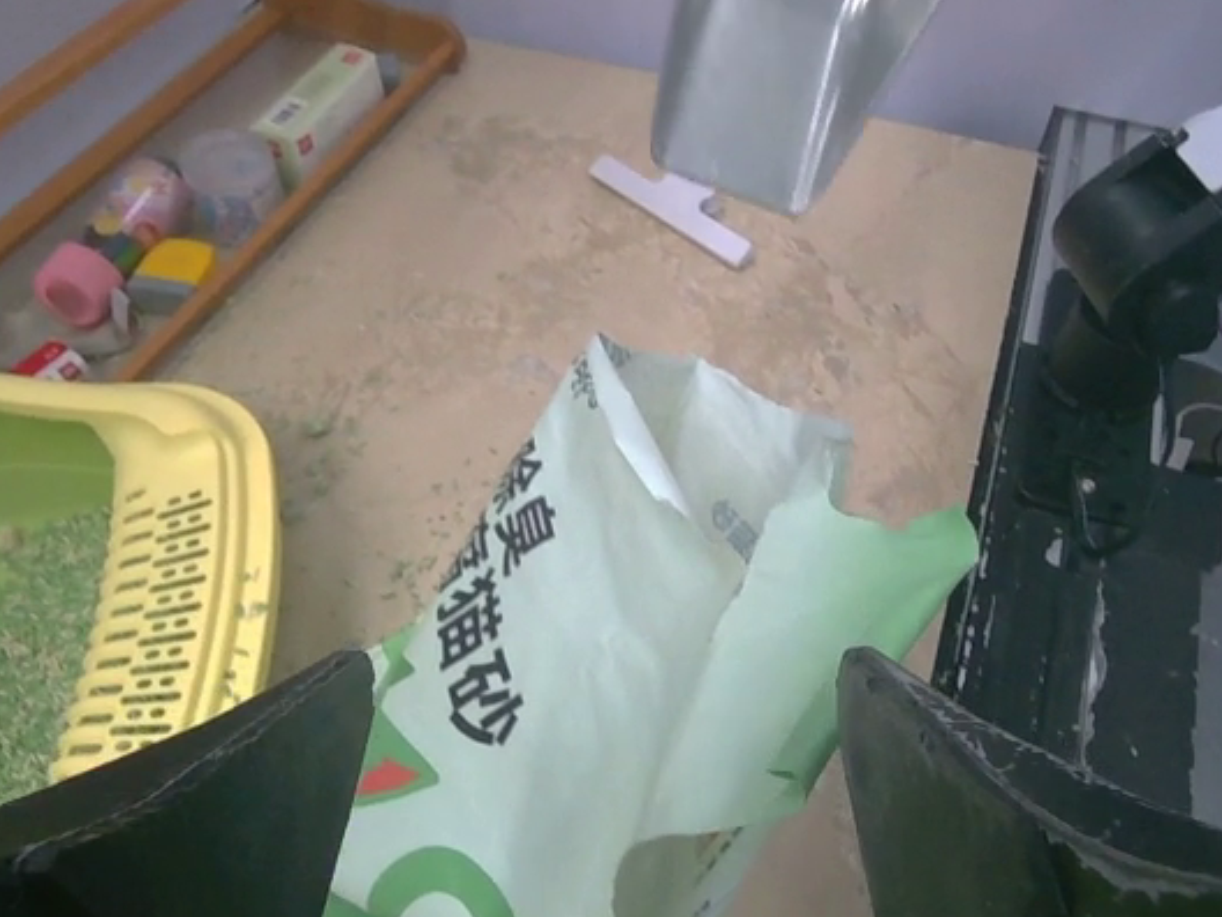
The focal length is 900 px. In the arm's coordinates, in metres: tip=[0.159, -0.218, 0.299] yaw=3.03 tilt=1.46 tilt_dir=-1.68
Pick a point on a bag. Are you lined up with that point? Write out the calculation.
Bag: pixel (607, 709)
Spot straight below the gripper: (630, 858)
Gap right in the image ~ -0.006 m
Gap up in the image ~ 0.037 m
Image right, in the arm's axes = (cos(yaw), sin(yaw)) = (cos(3.03), sin(3.03)) = (-0.994, 0.111)
Image up, in the arm's axes = (-sin(yaw), cos(yaw)) = (-0.111, -0.994)
Move = gap right * image right + gap up * image up = -0.006 * (-0.994, 0.111) + 0.037 * (-0.111, -0.994) = (0.002, -0.037) m
Target = tip + move = (0.159, -0.218) + (0.002, -0.037) = (0.161, -0.255) m
Length of the move = sqrt(0.002**2 + (-0.037)**2) = 0.037 m
Lined up (within 0.02 m)? 0.037 >= 0.02, so no
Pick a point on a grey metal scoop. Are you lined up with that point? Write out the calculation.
Grey metal scoop: pixel (783, 42)
Spot straight below the gripper: (630, 858)
Gap right in the image ~ 0.047 m
Gap up in the image ~ 0.190 m
Image right, in the arm's axes = (cos(yaw), sin(yaw)) = (cos(3.03), sin(3.03)) = (-0.994, 0.111)
Image up, in the arm's axes = (-sin(yaw), cos(yaw)) = (-0.111, -0.994)
Move = gap right * image right + gap up * image up = 0.047 * (-0.994, 0.111) + 0.190 * (-0.111, -0.994) = (-0.068, -0.184) m
Target = tip + move = (0.159, -0.218) + (-0.068, -0.184) = (0.091, -0.402) m
Length of the move = sqrt((-0.068)**2 + (-0.184)**2) = 0.196 m
Lined up (within 0.02 m)? 0.196 >= 0.02, so no
